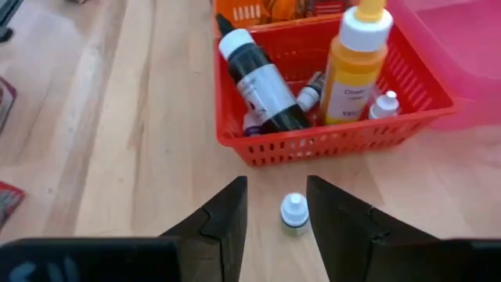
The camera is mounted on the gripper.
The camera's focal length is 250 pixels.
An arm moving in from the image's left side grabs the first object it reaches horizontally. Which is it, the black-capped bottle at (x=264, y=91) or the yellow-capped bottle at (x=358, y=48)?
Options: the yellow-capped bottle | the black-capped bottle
the black-capped bottle
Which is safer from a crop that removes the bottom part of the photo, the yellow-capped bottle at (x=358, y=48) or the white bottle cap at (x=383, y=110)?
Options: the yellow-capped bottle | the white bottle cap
the yellow-capped bottle
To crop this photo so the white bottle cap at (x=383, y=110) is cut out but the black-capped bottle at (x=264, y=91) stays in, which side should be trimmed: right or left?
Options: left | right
right
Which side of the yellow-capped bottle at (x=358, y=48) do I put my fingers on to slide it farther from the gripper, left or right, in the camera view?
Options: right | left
left
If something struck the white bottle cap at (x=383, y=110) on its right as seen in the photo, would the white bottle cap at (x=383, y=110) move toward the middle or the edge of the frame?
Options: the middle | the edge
the middle
